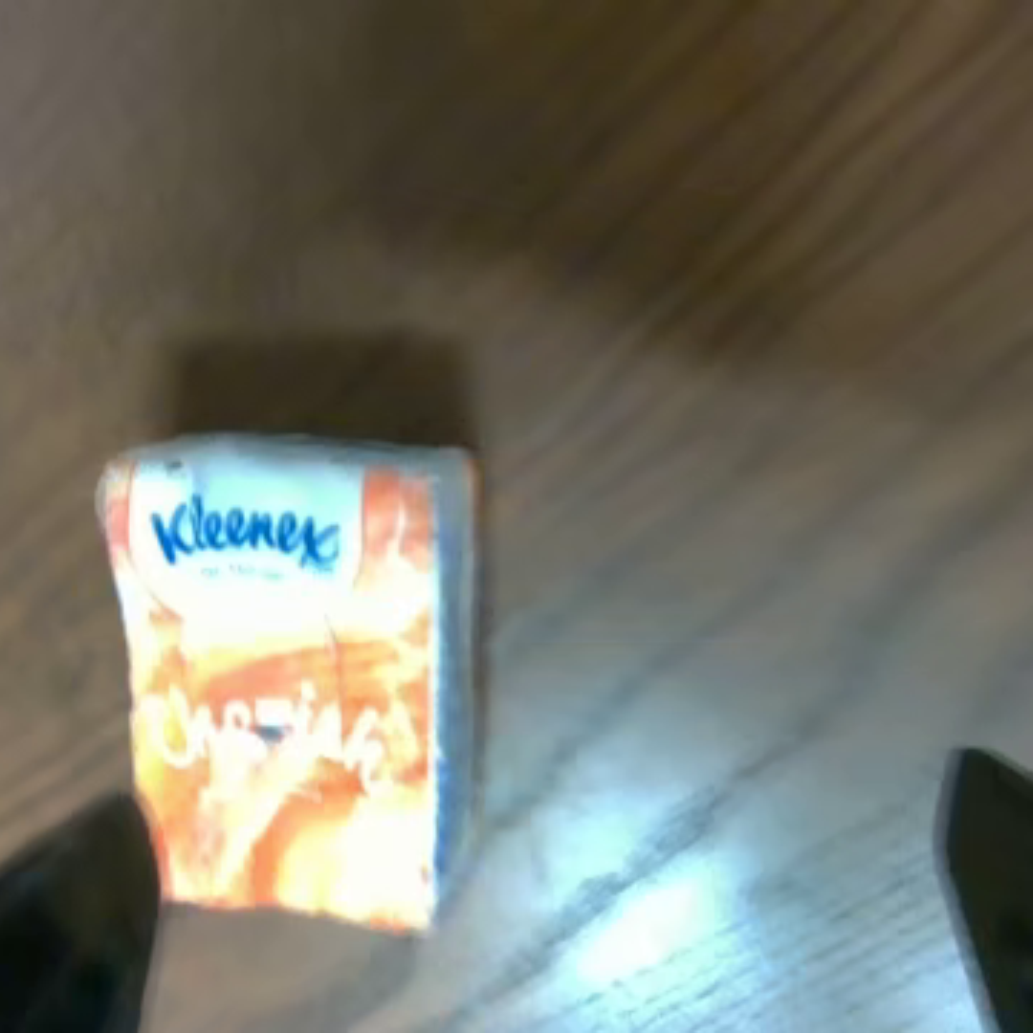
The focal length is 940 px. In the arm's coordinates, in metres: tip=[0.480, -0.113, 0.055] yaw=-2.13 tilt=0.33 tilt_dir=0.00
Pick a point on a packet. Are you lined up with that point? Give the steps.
Packet: at (291, 540)
Going straight down, the gripper lands at: (590, 663)
Offset right in the image ≈ -0.039 m
Offset up in the image ≈ 0.025 m
Image right, in the arm's axes = (cos(yaw), sin(yaw)) = (cos(-2.13), sin(-2.13)) = (-0.531, -0.848)
Image up, in the arm's axes = (-sin(yaw), cos(yaw)) = (0.848, -0.531)
Move = offset right × image right + offset up × image up = -0.039 × (-0.531, -0.848) + 0.025 × (0.848, -0.531) = (0.042, 0.020) m
Target = tip + move = (0.480, -0.113) + (0.042, 0.020) = (0.522, -0.093) m
Length of the move = √(0.042² + 0.020²) = 0.047 m
Lined up (within 0.02 m)? 0.047 ≥ 0.02, so no
